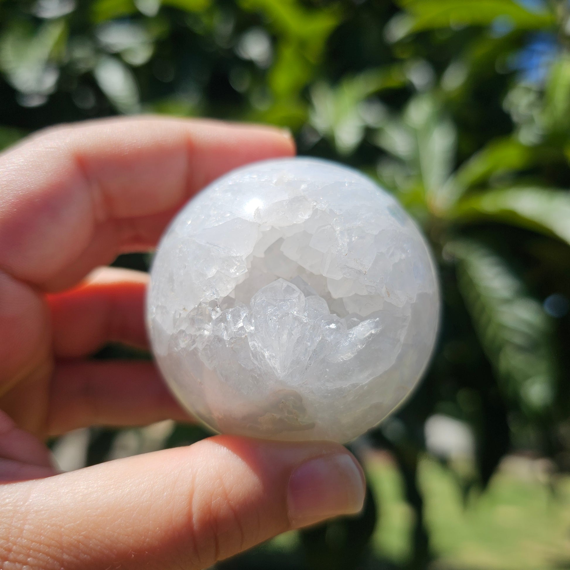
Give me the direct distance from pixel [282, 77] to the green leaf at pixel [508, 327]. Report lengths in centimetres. roughly 33.9 centimetres
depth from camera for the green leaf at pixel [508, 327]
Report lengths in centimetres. Its depth is about 61.7 centimetres.
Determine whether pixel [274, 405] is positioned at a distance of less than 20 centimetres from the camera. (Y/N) N
